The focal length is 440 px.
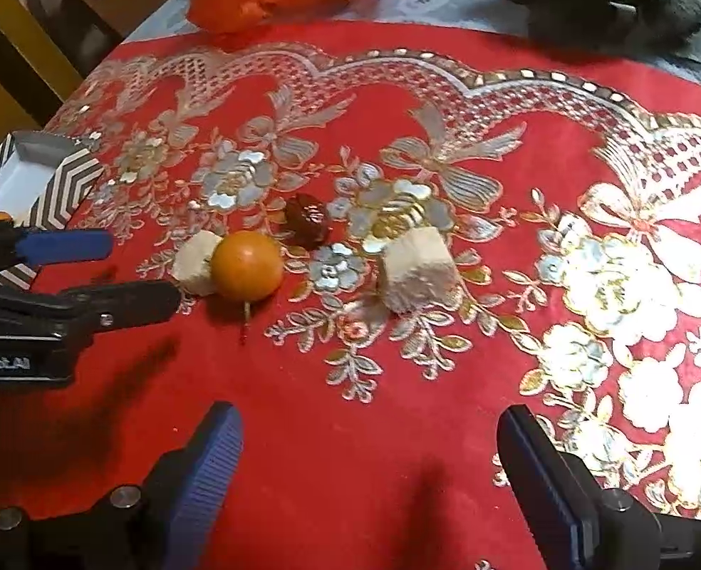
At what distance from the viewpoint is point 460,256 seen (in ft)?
0.621

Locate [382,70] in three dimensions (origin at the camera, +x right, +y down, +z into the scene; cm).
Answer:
(2.0, -14.3, 26.6)

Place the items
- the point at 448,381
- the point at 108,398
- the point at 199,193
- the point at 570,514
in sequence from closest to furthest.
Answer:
the point at 570,514
the point at 448,381
the point at 108,398
the point at 199,193

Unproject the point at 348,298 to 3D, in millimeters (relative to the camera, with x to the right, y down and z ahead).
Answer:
(-1, 6, 196)

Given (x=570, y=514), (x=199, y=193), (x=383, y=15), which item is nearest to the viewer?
(x=570, y=514)

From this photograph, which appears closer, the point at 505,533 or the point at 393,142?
the point at 505,533

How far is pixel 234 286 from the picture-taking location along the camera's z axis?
0.188m

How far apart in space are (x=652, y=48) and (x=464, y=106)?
158mm

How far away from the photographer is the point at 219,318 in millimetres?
211

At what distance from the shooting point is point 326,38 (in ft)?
0.996

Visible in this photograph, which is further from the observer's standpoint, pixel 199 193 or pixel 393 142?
pixel 199 193

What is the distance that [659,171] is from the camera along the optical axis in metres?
0.178

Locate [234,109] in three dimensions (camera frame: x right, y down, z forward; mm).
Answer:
(-84, -127, 291)

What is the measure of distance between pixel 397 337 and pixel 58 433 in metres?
0.211

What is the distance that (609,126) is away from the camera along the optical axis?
0.651 ft

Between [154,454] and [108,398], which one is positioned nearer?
[154,454]

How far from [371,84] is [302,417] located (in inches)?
8.09

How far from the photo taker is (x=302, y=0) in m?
0.327

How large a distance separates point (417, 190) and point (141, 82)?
13.09 inches

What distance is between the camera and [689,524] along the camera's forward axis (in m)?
0.059

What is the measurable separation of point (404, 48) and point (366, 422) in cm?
24.6

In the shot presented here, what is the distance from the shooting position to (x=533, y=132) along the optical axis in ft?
0.689

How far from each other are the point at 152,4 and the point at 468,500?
40.71 inches
